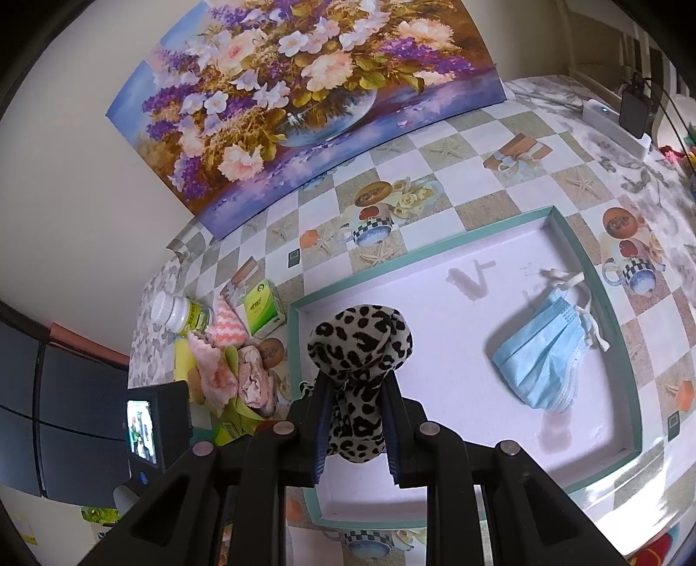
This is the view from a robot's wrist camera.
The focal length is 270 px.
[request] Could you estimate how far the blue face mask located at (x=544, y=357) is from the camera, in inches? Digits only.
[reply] 6.3
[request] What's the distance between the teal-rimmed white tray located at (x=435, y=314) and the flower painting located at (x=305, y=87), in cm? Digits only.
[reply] 36.0
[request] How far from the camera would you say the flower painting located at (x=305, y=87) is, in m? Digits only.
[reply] 0.288
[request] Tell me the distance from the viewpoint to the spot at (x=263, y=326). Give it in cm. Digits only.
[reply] 31.3
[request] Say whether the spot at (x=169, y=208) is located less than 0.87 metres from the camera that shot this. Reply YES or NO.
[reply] YES.
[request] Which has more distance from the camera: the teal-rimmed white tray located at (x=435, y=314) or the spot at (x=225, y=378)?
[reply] spot at (x=225, y=378)
